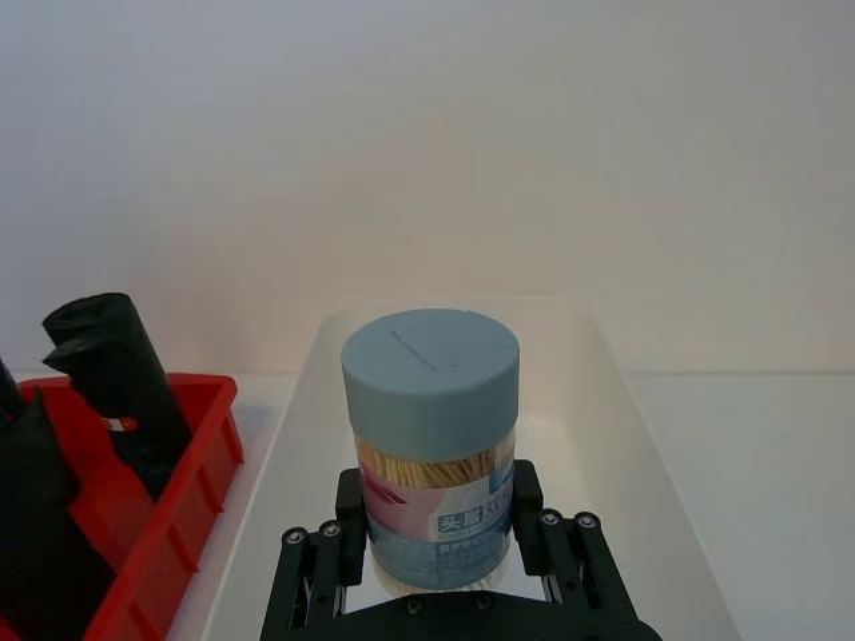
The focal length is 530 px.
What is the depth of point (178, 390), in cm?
39.9
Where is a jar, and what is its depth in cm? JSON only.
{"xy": [432, 374], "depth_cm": 12.0}
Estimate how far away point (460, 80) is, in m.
0.356
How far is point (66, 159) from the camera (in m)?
0.407
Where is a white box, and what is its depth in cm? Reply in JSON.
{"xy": [583, 434], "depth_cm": 36.9}
